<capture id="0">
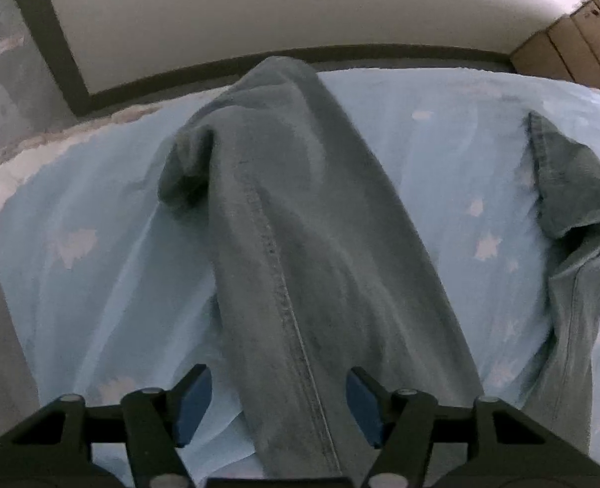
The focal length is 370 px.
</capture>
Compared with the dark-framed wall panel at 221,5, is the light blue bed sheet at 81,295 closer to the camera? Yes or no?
Yes.
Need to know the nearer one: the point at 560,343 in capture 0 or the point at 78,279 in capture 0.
The point at 78,279 in capture 0 is nearer.
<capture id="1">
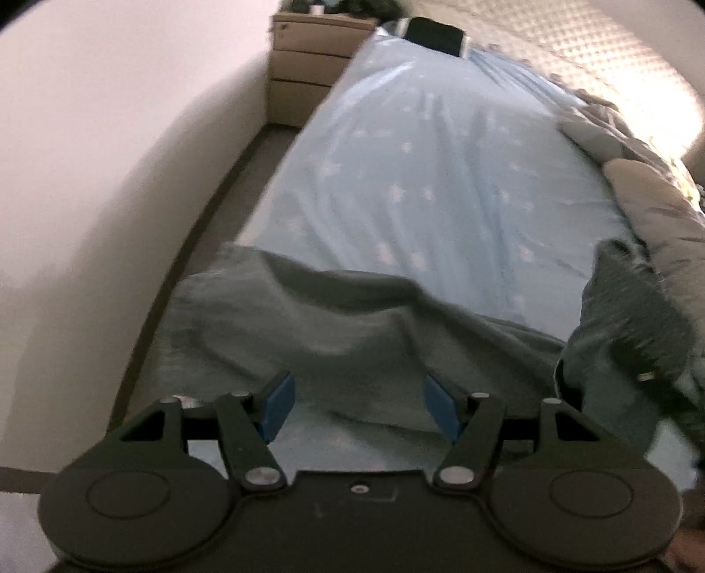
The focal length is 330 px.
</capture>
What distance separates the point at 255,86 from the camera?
1043 millimetres.
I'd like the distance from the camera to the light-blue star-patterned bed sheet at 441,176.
The depth is 540 millimetres.
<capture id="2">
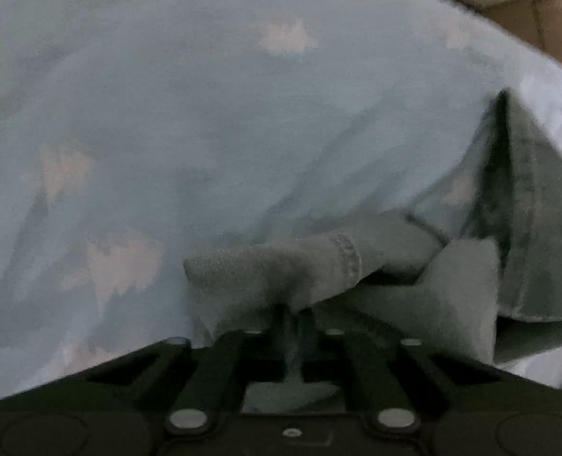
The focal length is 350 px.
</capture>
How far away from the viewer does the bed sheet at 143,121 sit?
Around 158 millimetres.
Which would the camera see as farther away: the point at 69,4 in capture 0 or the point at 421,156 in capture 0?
The point at 69,4 in capture 0 is deeper.
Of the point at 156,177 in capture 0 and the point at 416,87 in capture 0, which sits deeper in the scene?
The point at 416,87 in capture 0, by depth.
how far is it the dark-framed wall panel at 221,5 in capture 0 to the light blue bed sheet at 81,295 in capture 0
Roughly 695 millimetres.
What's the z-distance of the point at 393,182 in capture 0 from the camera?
Maybe 361 millimetres.
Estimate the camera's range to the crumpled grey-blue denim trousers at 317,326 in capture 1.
It's 319 millimetres away.
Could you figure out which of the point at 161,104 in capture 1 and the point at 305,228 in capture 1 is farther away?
Farther: the point at 161,104 in capture 1
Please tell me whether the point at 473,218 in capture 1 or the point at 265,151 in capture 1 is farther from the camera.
The point at 265,151 in capture 1 is more distant.
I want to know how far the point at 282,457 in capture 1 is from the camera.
303 millimetres or so.
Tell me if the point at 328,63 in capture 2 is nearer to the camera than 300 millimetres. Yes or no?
Yes.
